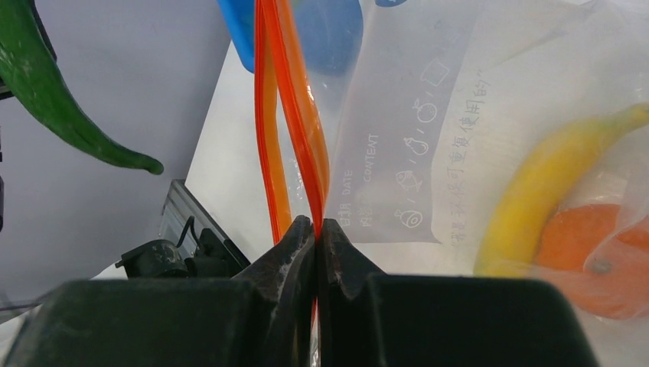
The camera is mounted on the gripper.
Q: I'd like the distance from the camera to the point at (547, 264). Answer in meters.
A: It's 0.261 m away.
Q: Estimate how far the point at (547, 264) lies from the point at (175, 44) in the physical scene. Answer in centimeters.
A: Roughly 65.9 cm.
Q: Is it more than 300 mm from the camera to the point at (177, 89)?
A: Yes.
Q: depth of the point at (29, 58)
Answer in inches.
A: 7.7 in, roughly.
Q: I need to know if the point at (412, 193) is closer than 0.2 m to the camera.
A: No.
